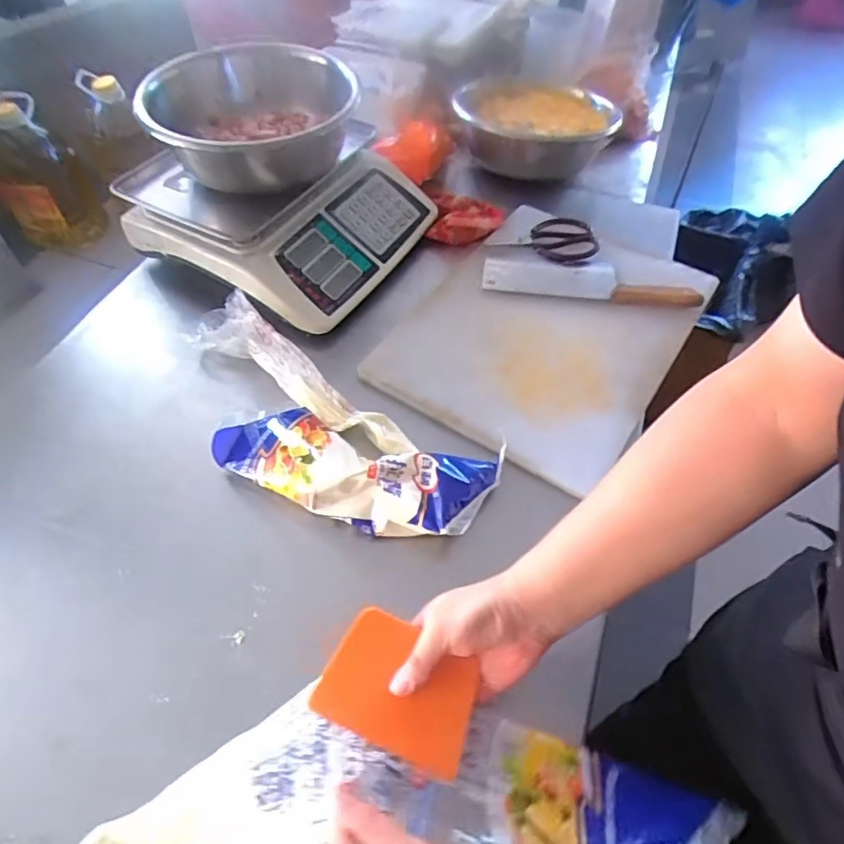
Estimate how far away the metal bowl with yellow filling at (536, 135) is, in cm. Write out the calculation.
Opposite edges: (450, 100), (622, 124)
Real span ≈ 31.6 cm
Span in pixels = √((622 - 450)² + (124 - 100)²) = 174 px
Focal length ≈ 580 px
Distance from the camera = focal length × real span / span in pixels = 580 × 31.6 / 174 = 105.3 cm
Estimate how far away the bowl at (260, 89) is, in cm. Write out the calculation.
Opposite edges: (133, 106), (357, 106)
Real span ≈ 31.2 cm
Span in pixels = 357 - 133 = 224 px
Distance from the camera = focal length × real span / span in pixels = 580 × 31.2 / 224 = 80.8 cm
